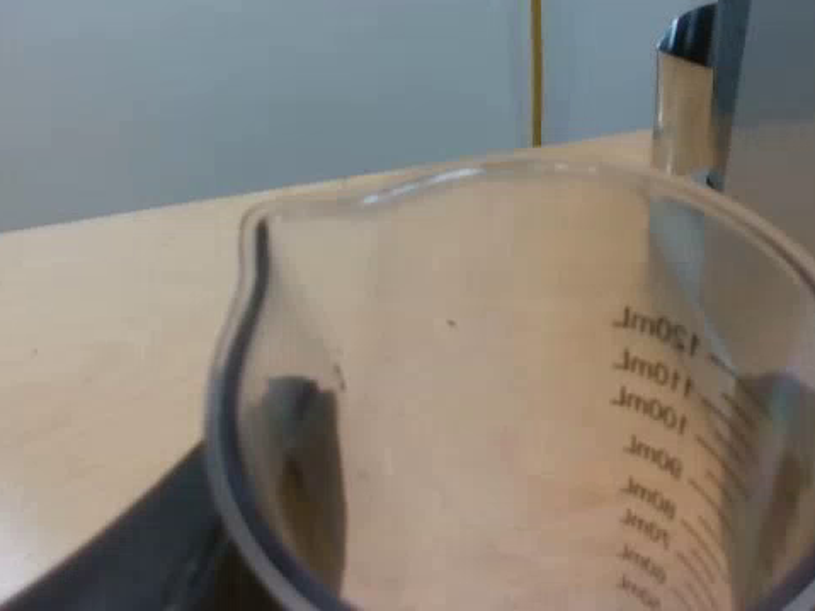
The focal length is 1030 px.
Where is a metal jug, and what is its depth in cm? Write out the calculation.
Location: (684, 101)
Endpoints: (683, 173), (687, 10)
Size in the image = sqrt((687 - 683)**2 + (173 - 10)**2) = 163 px
Actual size ~ 7.6 cm
Depth = focal length * actual size / size in the image = 1030 * 7.6 / 163 = 48.0 cm
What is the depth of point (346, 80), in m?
0.93
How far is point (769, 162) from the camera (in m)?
0.31
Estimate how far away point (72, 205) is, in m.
0.94
